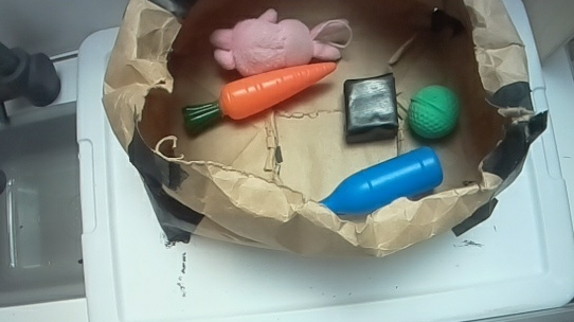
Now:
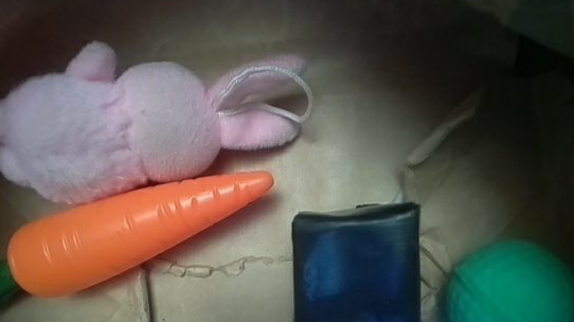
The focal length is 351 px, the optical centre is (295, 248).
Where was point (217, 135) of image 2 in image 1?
[312, 50]
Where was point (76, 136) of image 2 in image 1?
[267, 40]
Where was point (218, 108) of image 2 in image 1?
[314, 38]
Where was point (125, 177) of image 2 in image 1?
[279, 61]
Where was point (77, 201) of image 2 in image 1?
[256, 72]
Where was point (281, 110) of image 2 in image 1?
[336, 44]
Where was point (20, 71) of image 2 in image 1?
[222, 21]
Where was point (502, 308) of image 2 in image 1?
[427, 104]
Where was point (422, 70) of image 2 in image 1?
[393, 31]
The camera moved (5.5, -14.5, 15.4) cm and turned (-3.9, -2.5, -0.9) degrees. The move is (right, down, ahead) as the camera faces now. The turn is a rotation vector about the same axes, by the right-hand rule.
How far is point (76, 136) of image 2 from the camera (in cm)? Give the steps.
Match in image 1: (267, 40)
Lens distortion: too large to triangulate
Depth by eye ~ 9.6 cm
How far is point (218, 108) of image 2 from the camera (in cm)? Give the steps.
Match in image 1: (314, 38)
Lens distortion: too large to triangulate
Depth by eye ~ 11.1 cm
